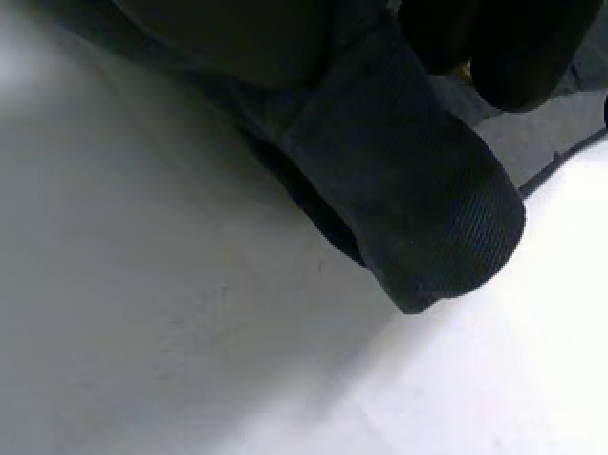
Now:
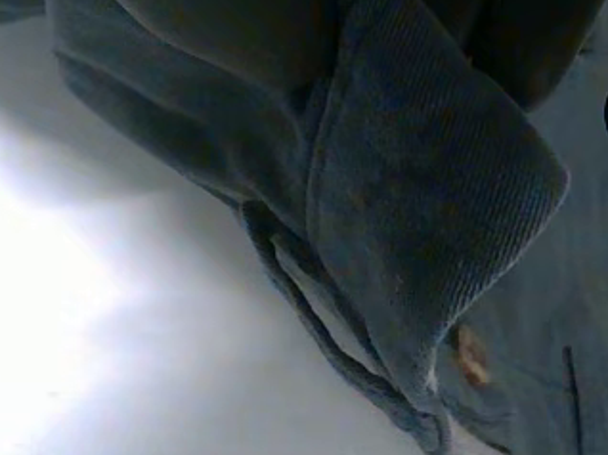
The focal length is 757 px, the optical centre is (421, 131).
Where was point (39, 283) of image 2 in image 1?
out of view
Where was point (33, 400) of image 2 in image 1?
out of view
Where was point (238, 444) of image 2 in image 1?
out of view
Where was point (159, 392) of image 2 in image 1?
out of view
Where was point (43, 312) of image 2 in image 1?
out of view
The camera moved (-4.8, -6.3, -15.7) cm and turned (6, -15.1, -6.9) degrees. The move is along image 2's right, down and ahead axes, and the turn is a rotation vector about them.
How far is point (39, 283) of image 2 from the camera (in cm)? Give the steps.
Same point in image 1: out of view, so can't triangulate
Depth ≈ 23.2 cm
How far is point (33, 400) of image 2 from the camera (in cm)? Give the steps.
Same point in image 1: out of view, so can't triangulate
Depth ≈ 21.3 cm
